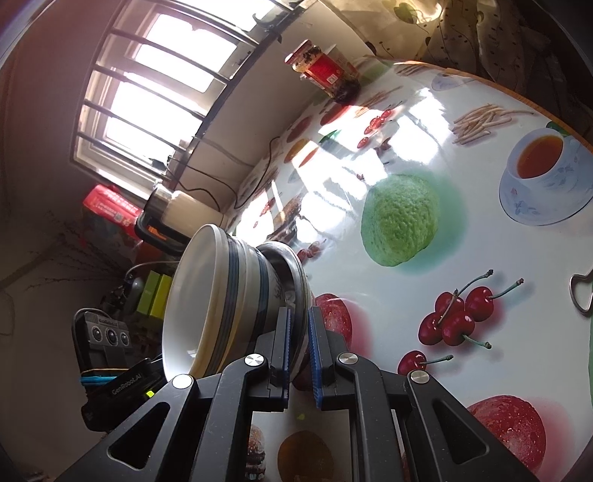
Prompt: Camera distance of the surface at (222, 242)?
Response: 0.115 meters.

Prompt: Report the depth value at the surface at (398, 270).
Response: 0.147 meters.

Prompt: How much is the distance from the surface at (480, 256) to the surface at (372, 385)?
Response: 0.098 meters.

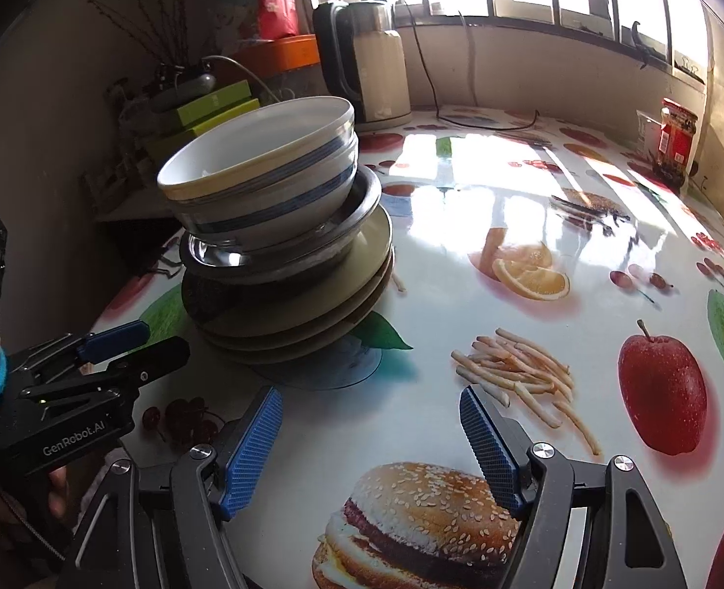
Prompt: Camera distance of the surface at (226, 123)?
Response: 0.167 meters.

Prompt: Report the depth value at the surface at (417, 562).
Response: 0.082 meters.

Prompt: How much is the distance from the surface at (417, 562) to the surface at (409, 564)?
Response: 0.003 meters.

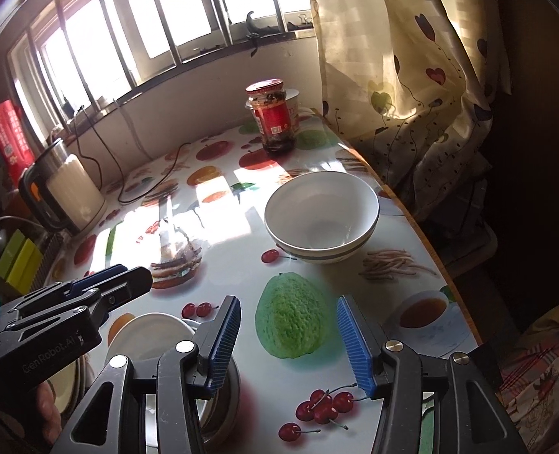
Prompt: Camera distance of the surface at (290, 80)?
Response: 0.541 meters.

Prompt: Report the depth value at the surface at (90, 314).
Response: 0.082 meters.

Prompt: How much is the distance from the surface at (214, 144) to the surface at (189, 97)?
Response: 0.162 meters.

